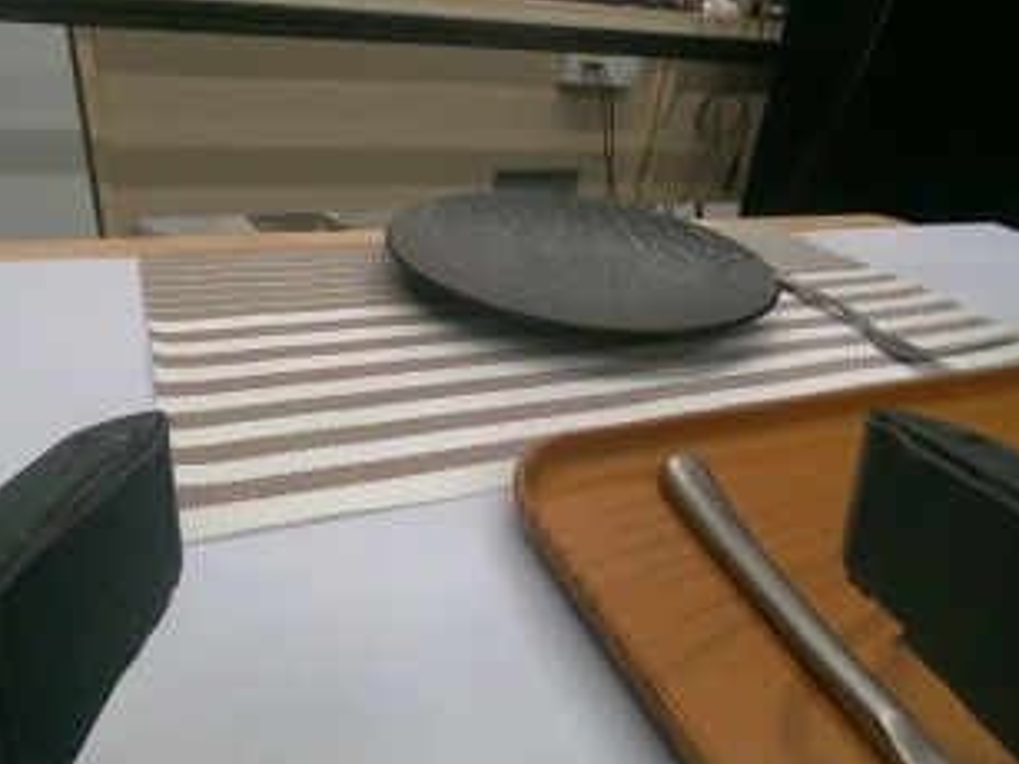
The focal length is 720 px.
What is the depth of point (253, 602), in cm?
18.7
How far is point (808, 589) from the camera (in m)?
0.204
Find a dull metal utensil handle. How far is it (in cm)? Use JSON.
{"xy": [877, 715], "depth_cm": 16.2}
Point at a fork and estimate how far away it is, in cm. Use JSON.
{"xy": [887, 343], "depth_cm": 36.5}
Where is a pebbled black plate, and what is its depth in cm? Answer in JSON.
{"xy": [585, 264], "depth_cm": 41.4}
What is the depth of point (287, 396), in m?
0.276
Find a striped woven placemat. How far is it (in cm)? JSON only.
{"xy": [360, 396], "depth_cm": 28.0}
